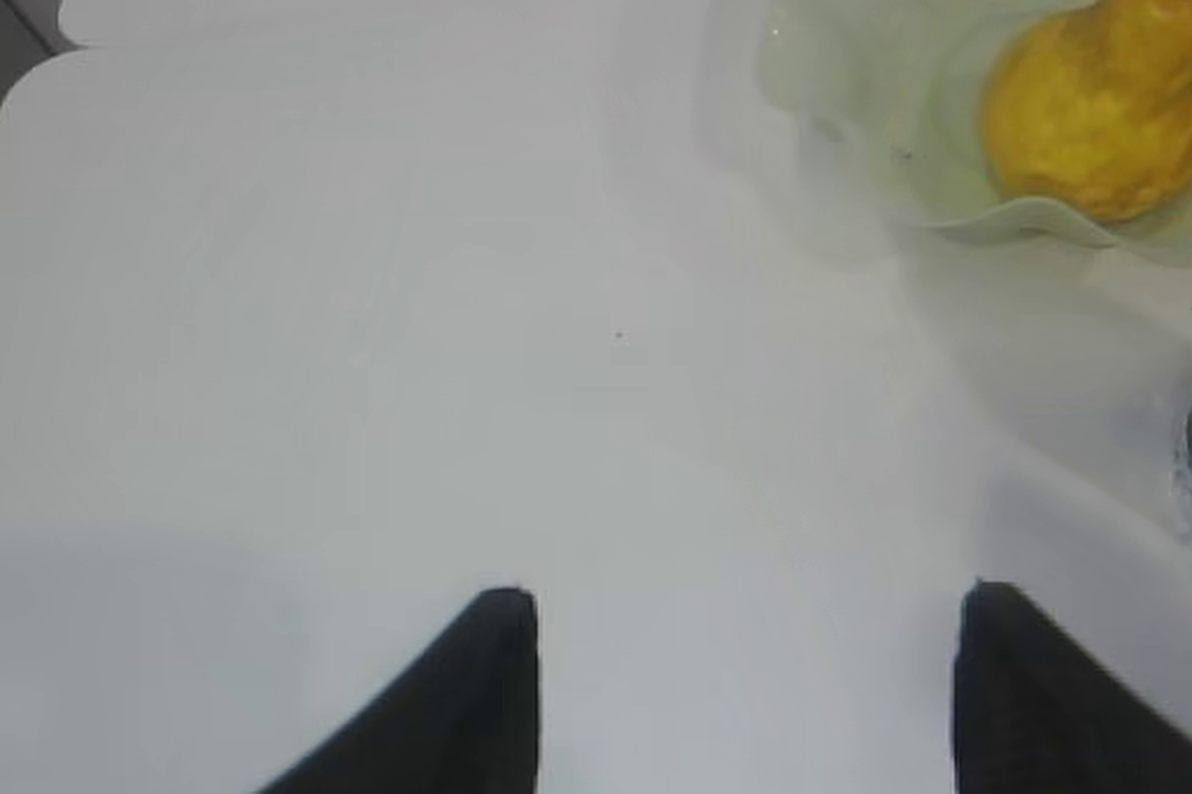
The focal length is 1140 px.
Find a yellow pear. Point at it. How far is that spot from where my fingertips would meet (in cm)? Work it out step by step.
Where the fingertips would meet: pixel (745, 666), depth: about 12.0 cm
Yellow pear: pixel (1097, 105), depth: about 34.9 cm
Forward = object depth - fingertip depth = 34.9 - 12.0 = 22.9 cm
Right of the fingertips: about 11.1 cm
Down from the fingertips: about -11.0 cm
Straight-line distance = sqrt(forward^2 + right^2 + down^2) = sqrt(22.9^2 + 11.1^2 + (-11.0)^2) = 27.7 cm
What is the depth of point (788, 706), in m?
0.323
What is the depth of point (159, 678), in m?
0.349
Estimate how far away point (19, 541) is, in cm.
38.0
